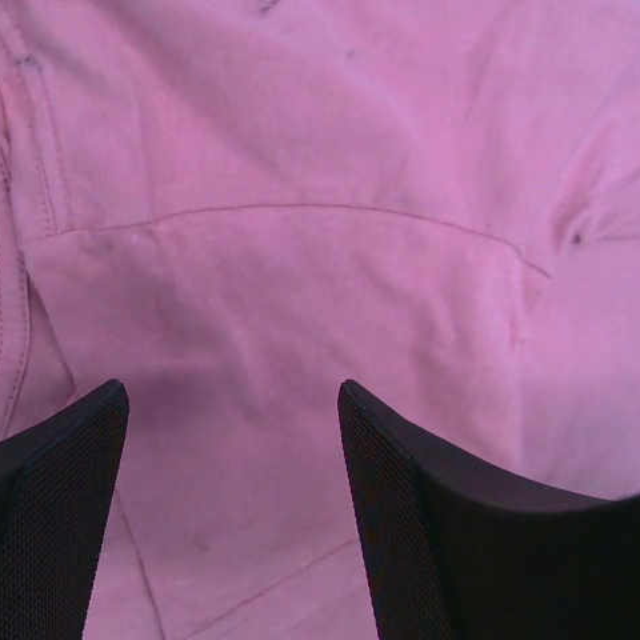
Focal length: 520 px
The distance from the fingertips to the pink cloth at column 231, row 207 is 73 mm.
